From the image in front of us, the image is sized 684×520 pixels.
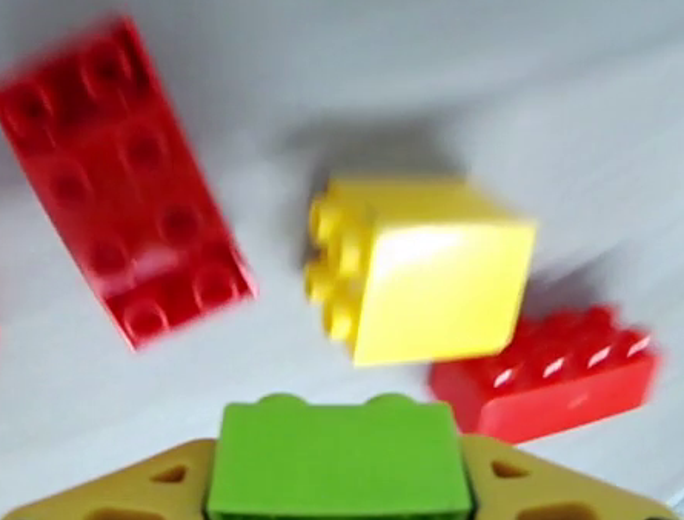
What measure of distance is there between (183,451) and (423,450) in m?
0.033

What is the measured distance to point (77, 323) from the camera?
143mm

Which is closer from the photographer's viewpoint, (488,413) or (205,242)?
(205,242)

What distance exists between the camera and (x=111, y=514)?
0.237ft

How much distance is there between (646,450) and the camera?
24.9 cm

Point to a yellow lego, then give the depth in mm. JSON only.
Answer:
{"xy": [421, 266], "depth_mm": 127}

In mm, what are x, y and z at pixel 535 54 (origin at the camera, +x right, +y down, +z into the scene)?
(49, -50, 152)

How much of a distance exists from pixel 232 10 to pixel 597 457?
0.700 feet

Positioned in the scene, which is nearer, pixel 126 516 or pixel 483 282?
pixel 126 516

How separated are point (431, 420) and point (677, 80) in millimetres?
149

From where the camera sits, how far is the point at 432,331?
0.134 meters

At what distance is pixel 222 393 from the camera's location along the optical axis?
16.4cm

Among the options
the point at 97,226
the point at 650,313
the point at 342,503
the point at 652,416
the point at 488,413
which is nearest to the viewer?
the point at 342,503

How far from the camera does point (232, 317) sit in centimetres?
15.5

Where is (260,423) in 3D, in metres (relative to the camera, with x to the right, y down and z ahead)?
(-0.010, 0.020, 0.078)

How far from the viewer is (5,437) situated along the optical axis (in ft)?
0.491

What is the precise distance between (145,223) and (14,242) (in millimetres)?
38

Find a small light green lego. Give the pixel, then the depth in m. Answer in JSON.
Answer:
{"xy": [338, 466], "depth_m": 0.073}

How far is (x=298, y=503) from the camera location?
0.225 ft
